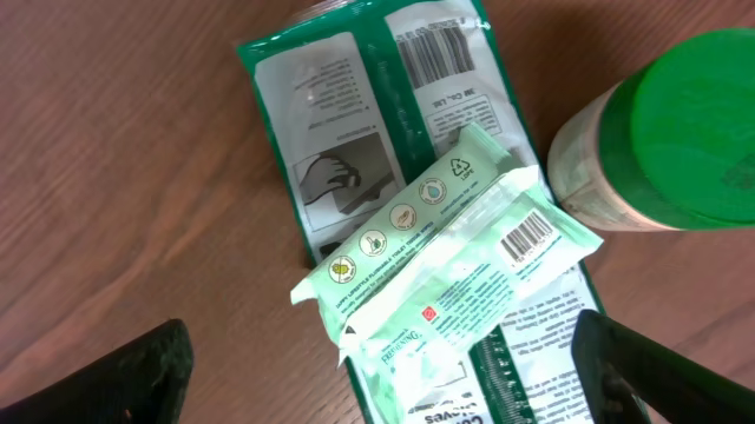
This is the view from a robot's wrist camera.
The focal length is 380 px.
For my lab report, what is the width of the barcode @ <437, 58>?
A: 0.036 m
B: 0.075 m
A

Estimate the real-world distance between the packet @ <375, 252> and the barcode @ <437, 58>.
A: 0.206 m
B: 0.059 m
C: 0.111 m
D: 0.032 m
C

